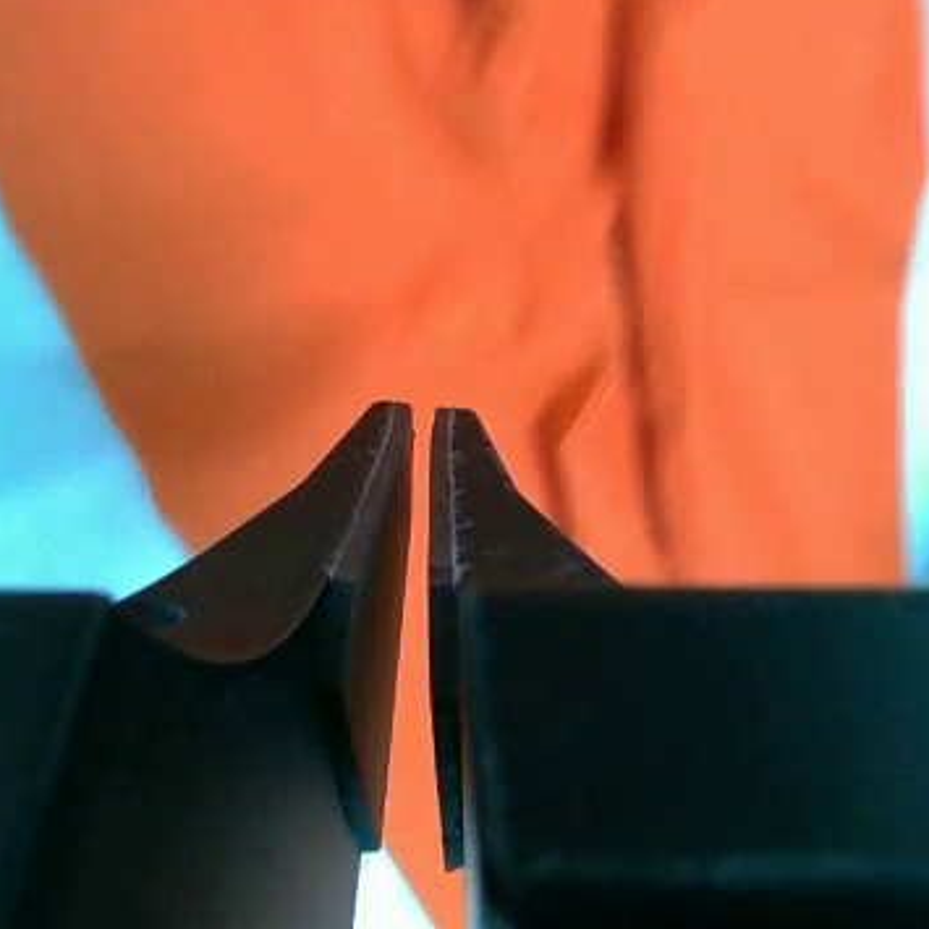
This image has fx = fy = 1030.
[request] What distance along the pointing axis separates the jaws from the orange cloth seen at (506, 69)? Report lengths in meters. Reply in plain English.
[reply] That'd be 0.096 meters.
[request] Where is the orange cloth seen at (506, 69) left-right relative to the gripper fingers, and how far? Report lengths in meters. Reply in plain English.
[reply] Roughly 0.015 meters to the right for the orange cloth seen at (506, 69).
